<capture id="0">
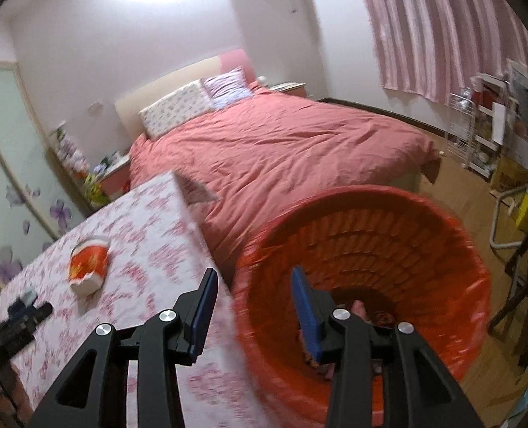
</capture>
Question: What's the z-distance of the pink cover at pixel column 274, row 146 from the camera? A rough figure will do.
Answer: 102 cm

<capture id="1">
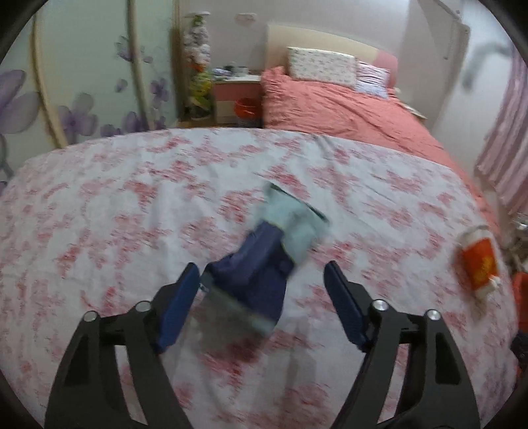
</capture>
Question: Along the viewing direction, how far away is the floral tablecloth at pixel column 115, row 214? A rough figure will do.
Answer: 17 cm

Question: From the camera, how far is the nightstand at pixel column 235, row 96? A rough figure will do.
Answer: 155 cm

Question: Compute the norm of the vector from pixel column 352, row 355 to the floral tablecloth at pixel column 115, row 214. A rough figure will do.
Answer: 25 cm

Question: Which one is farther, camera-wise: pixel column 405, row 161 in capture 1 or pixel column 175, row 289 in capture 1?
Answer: pixel column 405, row 161 in capture 1

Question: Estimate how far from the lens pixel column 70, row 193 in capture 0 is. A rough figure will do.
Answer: 164 cm

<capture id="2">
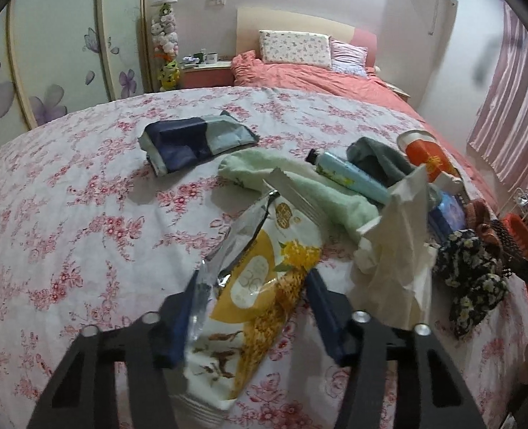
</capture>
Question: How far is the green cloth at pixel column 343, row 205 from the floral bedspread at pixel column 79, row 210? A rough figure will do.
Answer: 22 cm

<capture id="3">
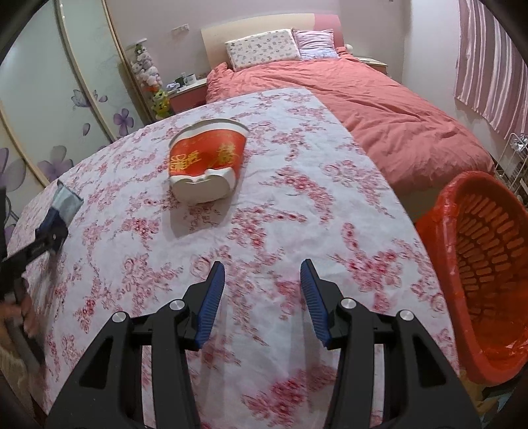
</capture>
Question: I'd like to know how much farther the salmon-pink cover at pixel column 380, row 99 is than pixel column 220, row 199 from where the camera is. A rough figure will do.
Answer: 66 cm

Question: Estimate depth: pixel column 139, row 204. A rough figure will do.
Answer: 19 cm

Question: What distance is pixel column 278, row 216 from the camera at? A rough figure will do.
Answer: 15 cm

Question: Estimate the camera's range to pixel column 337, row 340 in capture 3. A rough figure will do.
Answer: 6 cm

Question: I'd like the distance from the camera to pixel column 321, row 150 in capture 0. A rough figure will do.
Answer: 86 cm

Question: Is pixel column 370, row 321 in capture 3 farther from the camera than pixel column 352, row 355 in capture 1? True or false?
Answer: false

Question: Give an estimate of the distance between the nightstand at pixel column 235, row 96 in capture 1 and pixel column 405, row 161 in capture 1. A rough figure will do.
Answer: 166 cm

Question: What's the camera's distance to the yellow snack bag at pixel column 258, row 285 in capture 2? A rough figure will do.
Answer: 10 cm

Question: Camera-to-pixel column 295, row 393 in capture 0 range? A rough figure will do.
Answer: 12 cm

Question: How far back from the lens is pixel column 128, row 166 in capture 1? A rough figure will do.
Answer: 23 cm

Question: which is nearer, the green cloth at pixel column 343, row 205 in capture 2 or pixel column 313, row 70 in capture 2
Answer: the green cloth at pixel column 343, row 205 in capture 2

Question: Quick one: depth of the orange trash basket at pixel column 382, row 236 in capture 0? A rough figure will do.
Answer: 29 cm

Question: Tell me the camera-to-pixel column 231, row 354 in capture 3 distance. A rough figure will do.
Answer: 10 cm

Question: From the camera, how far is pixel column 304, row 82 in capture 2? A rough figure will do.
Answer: 126 cm

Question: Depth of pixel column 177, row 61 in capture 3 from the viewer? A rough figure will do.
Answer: 152 cm

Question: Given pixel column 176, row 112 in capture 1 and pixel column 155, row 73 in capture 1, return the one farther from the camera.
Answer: pixel column 176, row 112 in capture 1

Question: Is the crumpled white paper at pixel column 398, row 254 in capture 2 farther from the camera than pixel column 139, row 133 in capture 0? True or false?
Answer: false

